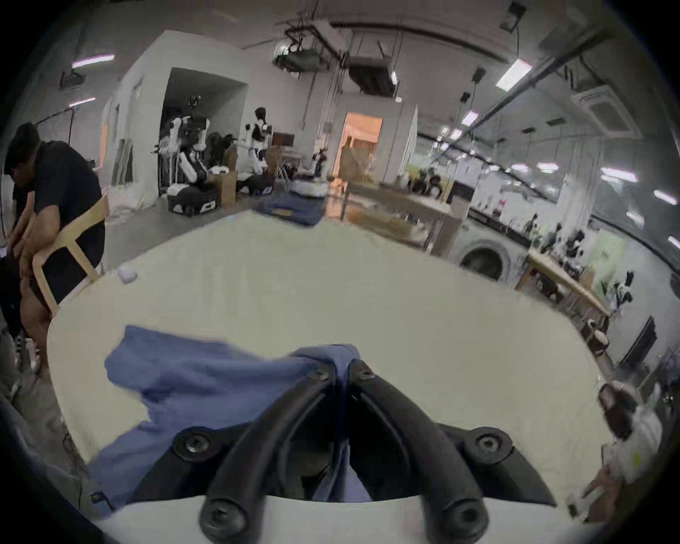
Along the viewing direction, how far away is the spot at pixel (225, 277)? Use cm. 41.5 cm or so.
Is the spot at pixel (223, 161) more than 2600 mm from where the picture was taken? Yes
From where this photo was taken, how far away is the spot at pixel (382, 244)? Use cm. Depth: 82.9 cm.
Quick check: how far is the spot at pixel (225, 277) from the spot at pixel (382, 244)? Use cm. Around 61.8 cm, point to point.
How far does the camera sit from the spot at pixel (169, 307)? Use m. About 0.295 m.
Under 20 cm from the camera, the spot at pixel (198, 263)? No
